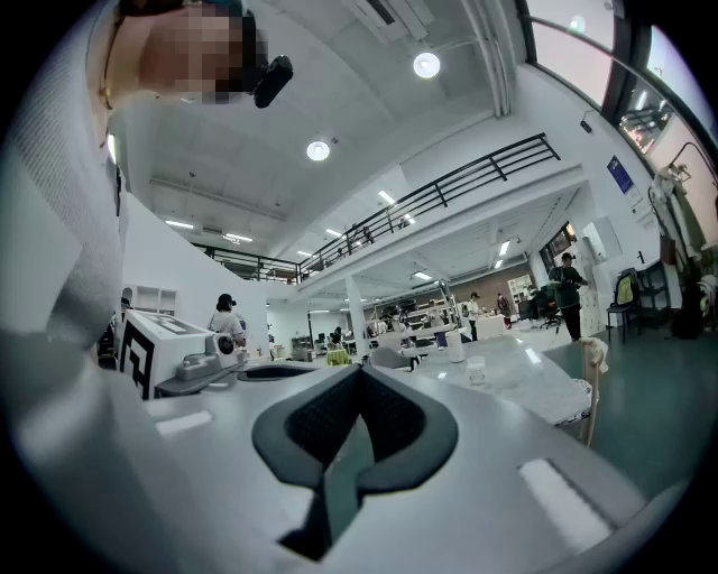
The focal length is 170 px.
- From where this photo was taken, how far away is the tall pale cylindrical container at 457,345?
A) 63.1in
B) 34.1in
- B
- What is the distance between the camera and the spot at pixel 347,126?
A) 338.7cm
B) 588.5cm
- A
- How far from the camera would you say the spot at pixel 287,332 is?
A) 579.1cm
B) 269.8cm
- A
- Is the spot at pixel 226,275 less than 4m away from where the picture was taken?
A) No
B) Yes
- B
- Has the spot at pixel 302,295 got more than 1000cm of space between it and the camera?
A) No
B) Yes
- A
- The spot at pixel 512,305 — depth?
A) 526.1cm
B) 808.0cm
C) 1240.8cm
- A
